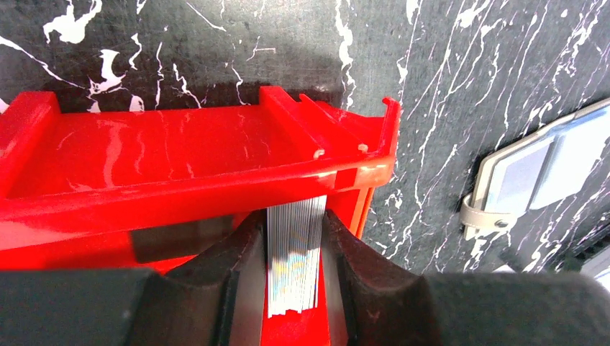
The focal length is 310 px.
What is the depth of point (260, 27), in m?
0.134
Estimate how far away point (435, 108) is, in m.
0.200
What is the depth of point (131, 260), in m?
0.166
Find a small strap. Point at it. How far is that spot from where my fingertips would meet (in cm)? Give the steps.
Where the fingertips would meet: pixel (294, 213), depth ≈ 14.9 cm
Small strap: pixel (483, 220), depth ≈ 26.1 cm
Ahead = object depth - fingertip depth = 26.1 - 14.9 = 11.2 cm
Right of the fingertips ≈ 15.9 cm
Down from the fingertips ≈ 2.0 cm
Total distance = √(ahead² + right² + down²) = √(11.2² + 15.9² + 2.0²) = 19.6 cm
